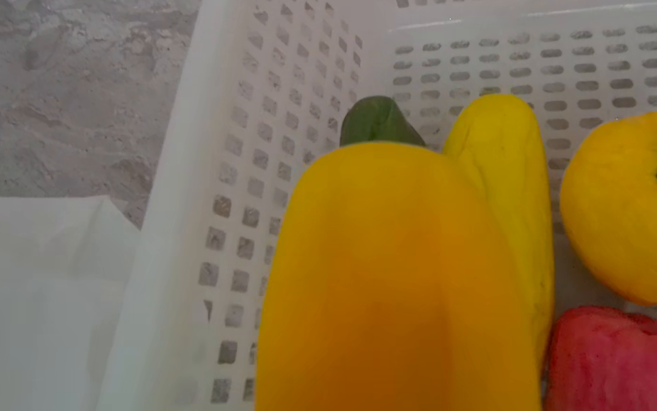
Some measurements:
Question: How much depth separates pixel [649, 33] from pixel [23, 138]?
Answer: approximately 13.2 cm

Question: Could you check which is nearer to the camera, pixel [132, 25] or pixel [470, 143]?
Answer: pixel [470, 143]

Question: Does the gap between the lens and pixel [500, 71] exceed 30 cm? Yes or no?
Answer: no

